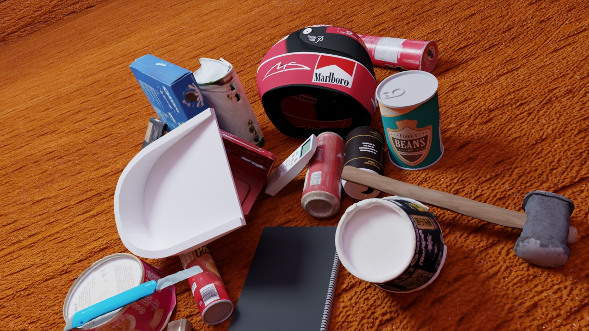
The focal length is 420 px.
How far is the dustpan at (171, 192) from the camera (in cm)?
69.1
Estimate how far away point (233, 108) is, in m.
0.867
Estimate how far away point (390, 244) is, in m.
0.508
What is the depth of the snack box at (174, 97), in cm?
89.9
